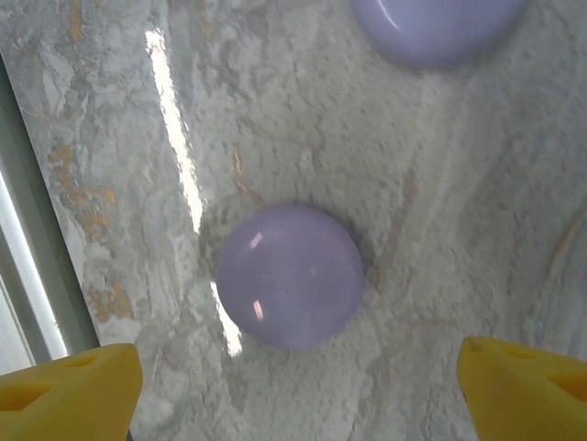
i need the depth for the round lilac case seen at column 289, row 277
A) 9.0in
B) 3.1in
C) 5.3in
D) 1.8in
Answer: C) 5.3in
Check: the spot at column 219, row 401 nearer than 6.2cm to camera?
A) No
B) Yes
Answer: A) No
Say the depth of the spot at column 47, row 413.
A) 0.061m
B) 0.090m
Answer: A) 0.061m
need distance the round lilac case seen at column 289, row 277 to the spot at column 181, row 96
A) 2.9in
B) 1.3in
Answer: A) 2.9in
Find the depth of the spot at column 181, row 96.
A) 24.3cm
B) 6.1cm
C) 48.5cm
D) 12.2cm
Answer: D) 12.2cm
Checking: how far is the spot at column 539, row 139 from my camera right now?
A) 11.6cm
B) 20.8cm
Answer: A) 11.6cm
